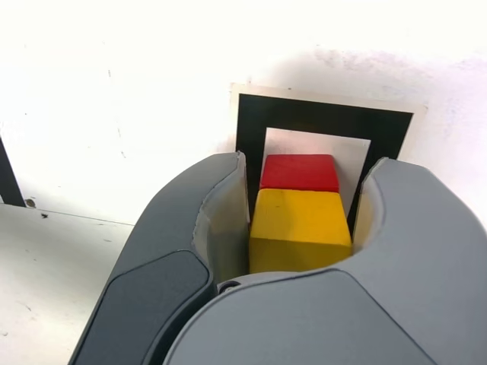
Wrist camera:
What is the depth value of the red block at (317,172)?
15.8 cm
